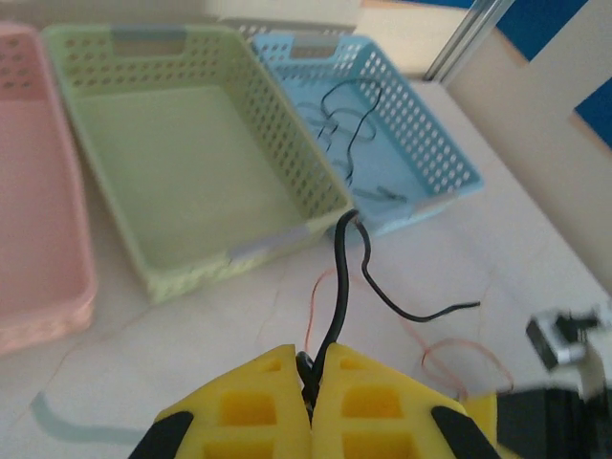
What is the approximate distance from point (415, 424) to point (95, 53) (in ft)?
1.537

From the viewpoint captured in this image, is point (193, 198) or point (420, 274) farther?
point (420, 274)

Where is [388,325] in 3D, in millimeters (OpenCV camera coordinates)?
(91, 107, 416)

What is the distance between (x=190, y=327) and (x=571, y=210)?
0.636 metres

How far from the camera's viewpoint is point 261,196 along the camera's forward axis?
0.442 meters

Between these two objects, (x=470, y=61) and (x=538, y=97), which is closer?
(x=538, y=97)

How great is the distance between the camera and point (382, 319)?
0.416 metres

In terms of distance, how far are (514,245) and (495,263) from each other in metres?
0.065

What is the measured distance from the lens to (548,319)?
304 mm

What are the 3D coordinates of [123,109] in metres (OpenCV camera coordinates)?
(-0.215, -0.140, 0.438)

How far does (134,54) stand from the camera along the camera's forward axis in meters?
0.421

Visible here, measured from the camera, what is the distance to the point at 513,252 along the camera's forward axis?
55.7cm

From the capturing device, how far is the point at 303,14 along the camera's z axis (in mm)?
524

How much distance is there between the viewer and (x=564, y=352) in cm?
28.9

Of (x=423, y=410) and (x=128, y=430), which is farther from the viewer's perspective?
(x=128, y=430)

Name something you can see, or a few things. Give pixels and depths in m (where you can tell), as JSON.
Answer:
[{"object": "pink basket", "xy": [38, 191], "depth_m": 0.352}, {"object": "table", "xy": [191, 316], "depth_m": 0.347}, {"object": "blue basket", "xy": [430, 143], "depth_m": 0.529}, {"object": "green basket", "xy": [296, 135], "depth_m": 0.424}, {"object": "single black cable", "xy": [339, 277]}]

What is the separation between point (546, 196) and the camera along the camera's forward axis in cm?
65.9

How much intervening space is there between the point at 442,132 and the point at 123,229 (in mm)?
417
